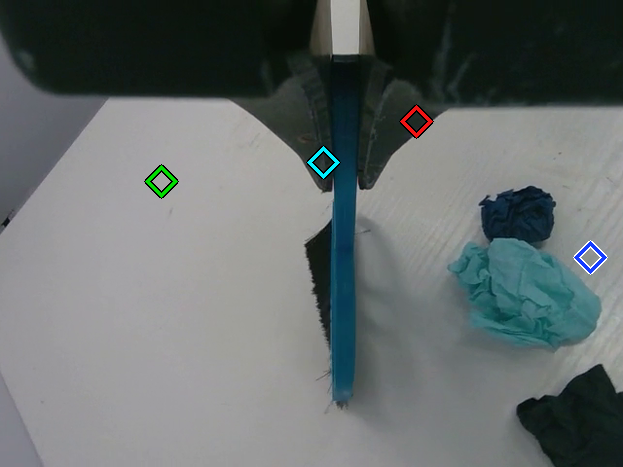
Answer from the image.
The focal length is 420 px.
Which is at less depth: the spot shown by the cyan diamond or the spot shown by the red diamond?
the spot shown by the red diamond
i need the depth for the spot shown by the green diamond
33.5 cm
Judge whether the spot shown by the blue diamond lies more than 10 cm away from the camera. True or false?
true
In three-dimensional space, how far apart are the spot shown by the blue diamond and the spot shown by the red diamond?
15.1 cm
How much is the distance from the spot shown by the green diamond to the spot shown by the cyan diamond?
25.3 cm
